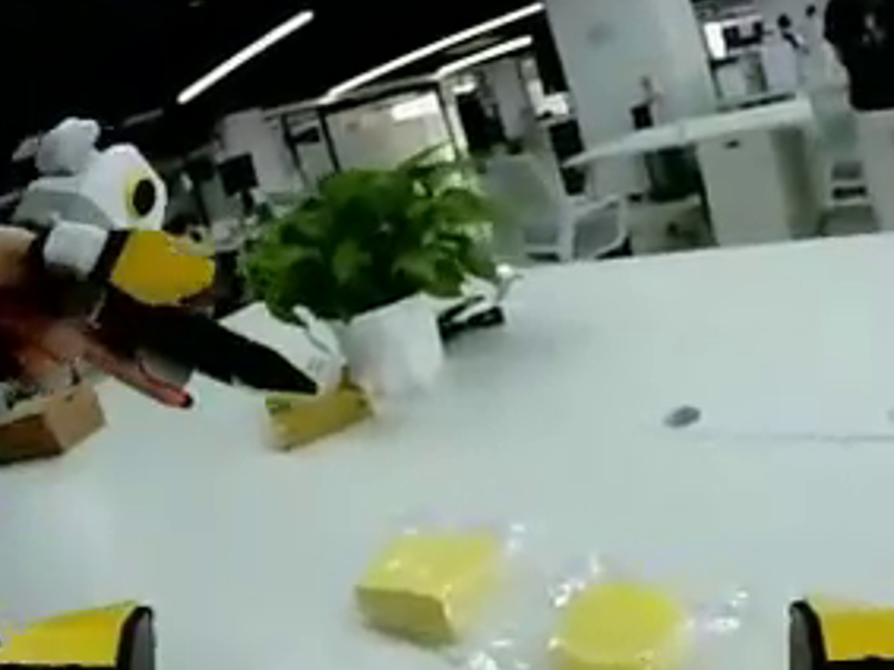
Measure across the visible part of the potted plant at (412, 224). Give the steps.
Real span: about 28.9 cm
Endpoints: (331, 323), (460, 168)
Apparent span = sqrt((460 - 331)^2 + (323 - 168)^2) = 202 px
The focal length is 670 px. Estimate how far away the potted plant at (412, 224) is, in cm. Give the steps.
Depth = focal length * real span / apparent span = 670 * 28.9 / 202 = 95.9 cm
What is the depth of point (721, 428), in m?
0.592
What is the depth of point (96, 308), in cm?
29.6
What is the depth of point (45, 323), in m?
0.301
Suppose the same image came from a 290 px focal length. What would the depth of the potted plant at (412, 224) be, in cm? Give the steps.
Depth = focal length * real span / apparent span = 290 * 28.9 / 202 = 41.5 cm
